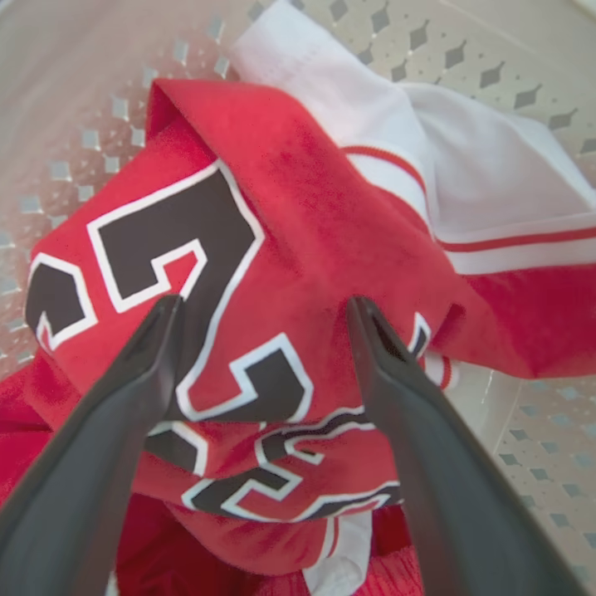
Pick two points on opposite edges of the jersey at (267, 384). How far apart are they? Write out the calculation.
Actual span: about 12.6 cm
Edges: (131, 162), (348, 516)
Apparent span = sqrt((348 - 131)^2 + (516 - 162)^2) = 415 px
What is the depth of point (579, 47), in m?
0.101
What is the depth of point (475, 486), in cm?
5.8
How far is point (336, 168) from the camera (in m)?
0.109
